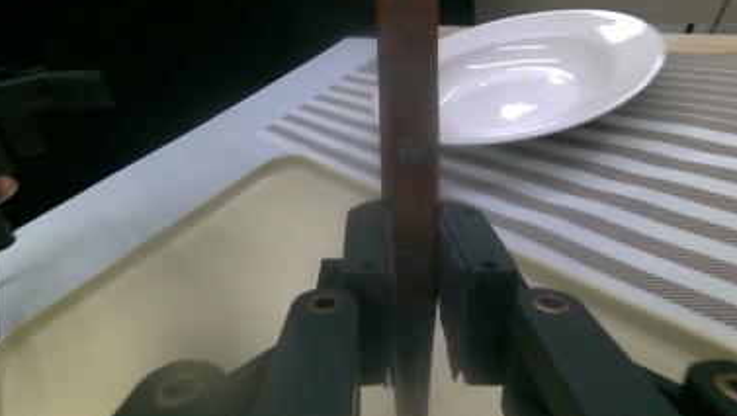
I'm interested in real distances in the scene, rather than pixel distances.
Measured point to point, the point at 388,6 and the point at 282,163 are 294 millimetres apart.
In camera coordinates, the point at 81,209 has a depth of 443 millimetres.
The segment joining the point at 128,16 and the point at 176,227 has a length of 589 millimetres.
The camera sees the point at 176,227 at a depth of 338 millimetres.
The distance from the camera to the point at 282,163 is 369 millimetres.
Looking through the camera, the point at 65,315 is about 301 millimetres away.
The point at 388,6 is at a depth of 86 millimetres.
The camera sees the point at 307,268 at a depth of 266 millimetres.
